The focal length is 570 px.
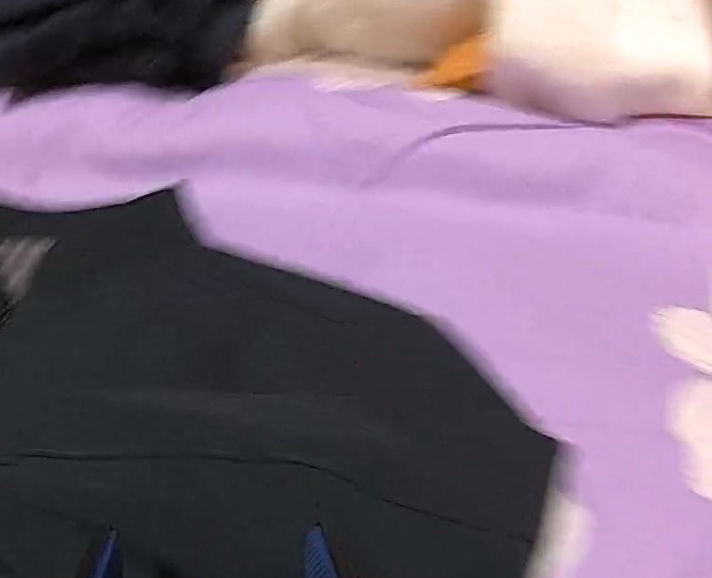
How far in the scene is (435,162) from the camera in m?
0.416

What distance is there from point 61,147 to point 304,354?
1.027ft

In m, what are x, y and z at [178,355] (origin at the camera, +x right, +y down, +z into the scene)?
(-0.081, 0.030, 0.252)

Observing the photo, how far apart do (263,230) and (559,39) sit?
0.934ft

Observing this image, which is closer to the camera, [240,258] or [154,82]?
[240,258]

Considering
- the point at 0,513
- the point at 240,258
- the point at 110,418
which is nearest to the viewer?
the point at 0,513

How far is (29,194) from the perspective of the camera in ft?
1.328

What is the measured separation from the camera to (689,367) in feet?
1.007

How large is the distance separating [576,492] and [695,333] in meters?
0.181

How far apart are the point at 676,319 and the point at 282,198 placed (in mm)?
287

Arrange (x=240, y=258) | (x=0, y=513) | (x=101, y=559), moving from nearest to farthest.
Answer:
1. (x=101, y=559)
2. (x=0, y=513)
3. (x=240, y=258)

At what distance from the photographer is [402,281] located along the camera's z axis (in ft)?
1.119

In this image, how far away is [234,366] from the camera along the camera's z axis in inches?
9.71

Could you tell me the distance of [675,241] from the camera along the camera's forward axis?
0.394m

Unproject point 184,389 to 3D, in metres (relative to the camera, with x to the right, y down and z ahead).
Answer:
(-0.074, 0.043, 0.236)

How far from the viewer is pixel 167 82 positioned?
17.23 inches

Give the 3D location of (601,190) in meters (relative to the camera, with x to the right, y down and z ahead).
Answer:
(0.194, -0.082, 0.414)

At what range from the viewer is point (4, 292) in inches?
11.57

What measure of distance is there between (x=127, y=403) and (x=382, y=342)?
11.5 cm

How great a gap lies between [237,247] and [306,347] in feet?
0.417

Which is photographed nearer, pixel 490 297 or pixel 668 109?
pixel 490 297

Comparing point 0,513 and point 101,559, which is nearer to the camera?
point 101,559

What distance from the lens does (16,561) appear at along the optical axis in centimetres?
15.1
